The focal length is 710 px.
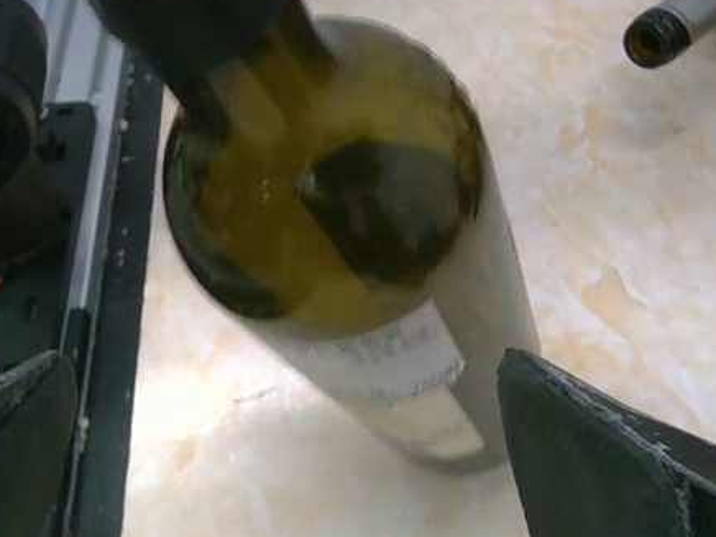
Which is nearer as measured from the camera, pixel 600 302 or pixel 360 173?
pixel 360 173

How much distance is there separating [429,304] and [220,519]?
19.9 centimetres

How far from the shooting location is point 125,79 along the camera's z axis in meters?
0.475

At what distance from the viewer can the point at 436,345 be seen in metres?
0.171

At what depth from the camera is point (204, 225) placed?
142 millimetres

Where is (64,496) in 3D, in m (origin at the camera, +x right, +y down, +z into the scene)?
(-0.134, 0.104, 0.314)

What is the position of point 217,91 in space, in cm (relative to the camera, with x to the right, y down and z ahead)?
(-2.4, -2.9, 11.7)

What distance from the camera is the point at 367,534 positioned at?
12.08 inches

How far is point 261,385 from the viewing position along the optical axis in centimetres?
34.5

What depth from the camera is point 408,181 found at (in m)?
0.140

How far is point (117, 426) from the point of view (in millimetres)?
336

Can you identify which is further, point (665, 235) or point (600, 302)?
point (665, 235)

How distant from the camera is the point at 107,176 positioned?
0.423 metres

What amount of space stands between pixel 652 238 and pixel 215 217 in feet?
1.039

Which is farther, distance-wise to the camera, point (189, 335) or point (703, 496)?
point (189, 335)

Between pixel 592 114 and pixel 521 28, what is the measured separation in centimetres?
8.9

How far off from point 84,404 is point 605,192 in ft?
0.999

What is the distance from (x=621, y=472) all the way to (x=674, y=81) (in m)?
0.428

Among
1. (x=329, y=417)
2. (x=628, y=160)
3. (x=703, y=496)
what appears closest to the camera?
(x=703, y=496)

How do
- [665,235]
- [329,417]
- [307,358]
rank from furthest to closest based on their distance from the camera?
[665,235], [329,417], [307,358]

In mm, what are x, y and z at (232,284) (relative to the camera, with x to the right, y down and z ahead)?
(-27, 3, 147)

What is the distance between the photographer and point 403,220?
5.54 inches

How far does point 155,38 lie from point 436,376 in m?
0.111
